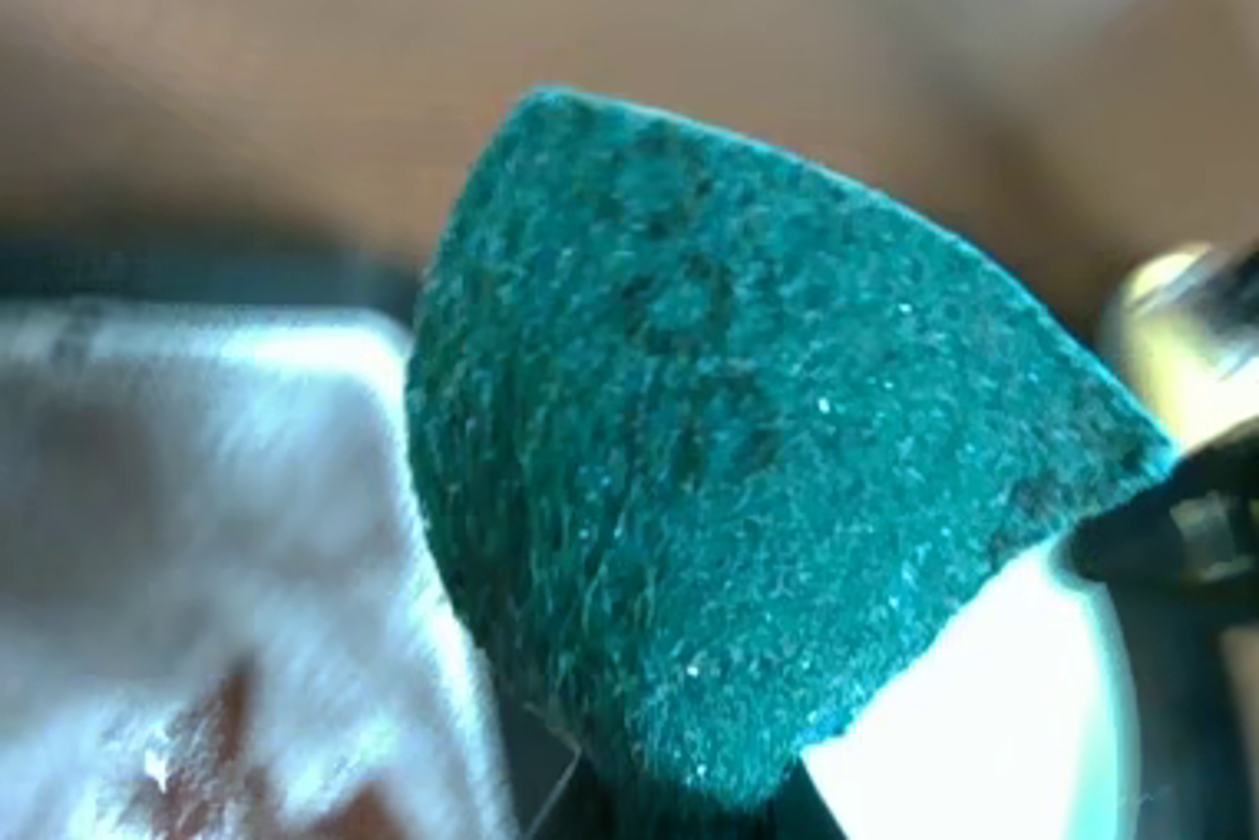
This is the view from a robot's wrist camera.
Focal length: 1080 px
Give me the depth of the green sponge at (761, 418). Use cm.
8.4 cm
how wide would u say the green sponge at (761, 418) is
Use cm.
5.5 cm
